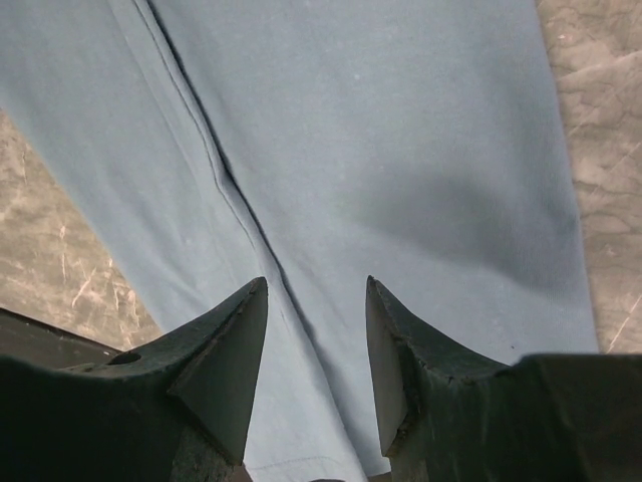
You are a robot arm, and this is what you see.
(1) Is the cloth near <313, 146> beyond where the jaws end up after a 1.3 inches advance along their pointing direction?
Solution: yes
(2) side-to-side offset of the cloth near <313, 146> from fingertips
Answer in a sentence.
Solution: The lateral shift required before the jaws line up with the cloth near <313, 146> is 0.1 inches to the left.
